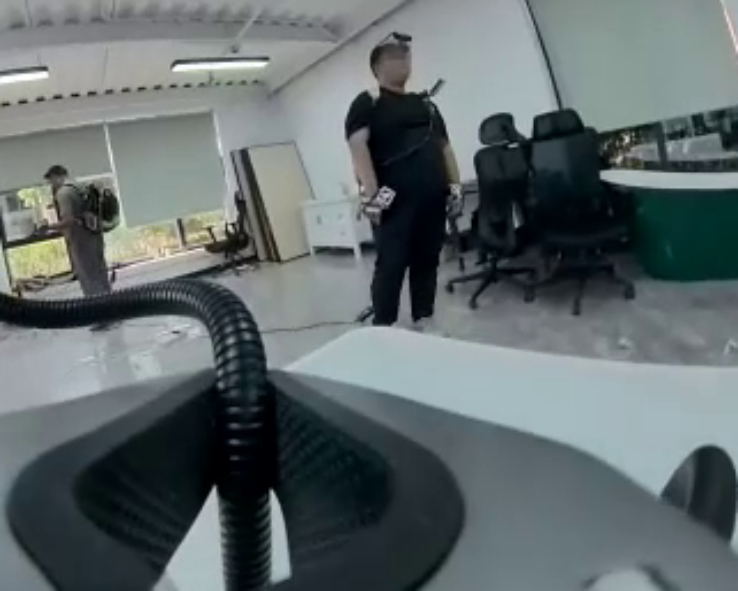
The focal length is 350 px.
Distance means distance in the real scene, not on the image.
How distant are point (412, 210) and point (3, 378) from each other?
9.721ft

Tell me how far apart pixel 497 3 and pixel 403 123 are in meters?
1.982

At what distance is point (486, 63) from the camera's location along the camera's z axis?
2.692 metres

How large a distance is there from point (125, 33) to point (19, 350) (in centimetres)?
299.9

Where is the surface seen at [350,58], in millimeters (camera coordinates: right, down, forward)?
(-60, -2668, 3445)

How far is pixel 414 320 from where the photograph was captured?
210.5 cm

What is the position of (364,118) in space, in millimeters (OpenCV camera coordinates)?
(15, -846, 1574)

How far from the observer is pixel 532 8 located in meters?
2.290

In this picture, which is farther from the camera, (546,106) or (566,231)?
(546,106)

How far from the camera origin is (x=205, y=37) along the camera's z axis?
2.289 metres

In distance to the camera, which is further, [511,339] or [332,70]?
[332,70]

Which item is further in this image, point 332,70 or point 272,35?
point 332,70

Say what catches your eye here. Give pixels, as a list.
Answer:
- hose (247, 428)

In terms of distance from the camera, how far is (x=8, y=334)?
95.19 inches

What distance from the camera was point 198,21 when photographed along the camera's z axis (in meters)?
2.201

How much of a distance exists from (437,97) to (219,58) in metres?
2.182

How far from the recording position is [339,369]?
89.6 centimetres

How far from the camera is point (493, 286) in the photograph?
2.560 m
